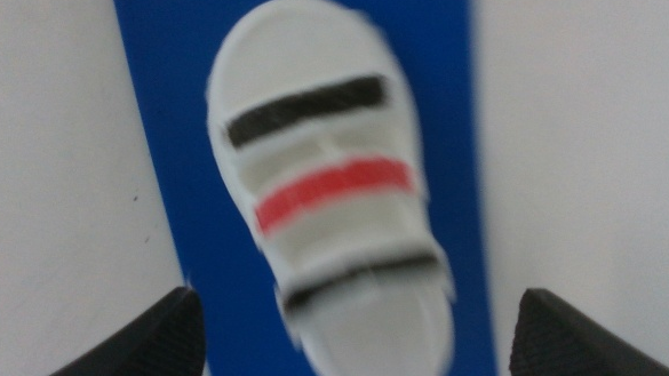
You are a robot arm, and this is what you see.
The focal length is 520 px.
measured depth of the surface at (x=172, y=328) = 98 mm
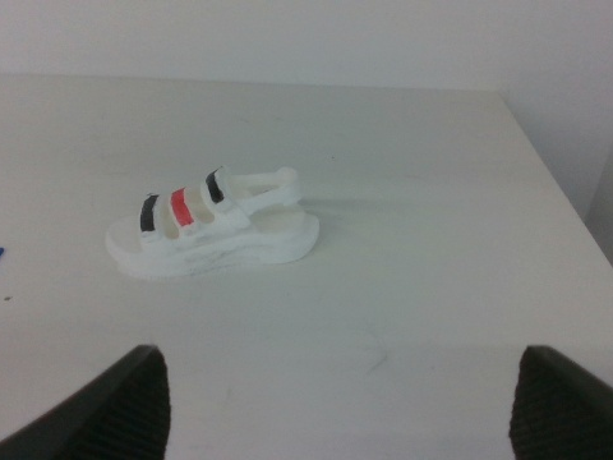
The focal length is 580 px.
measured depth of the surface at (x=482, y=326) = 323 mm
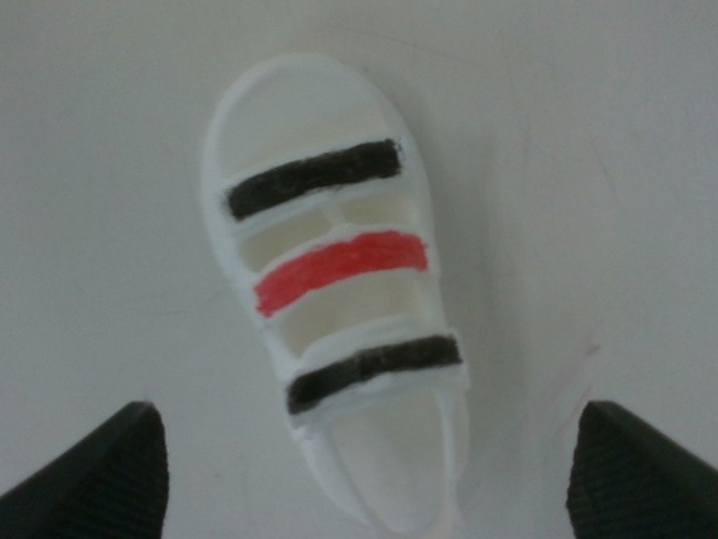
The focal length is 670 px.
measured depth of the surface at (x=189, y=431) = 187 mm
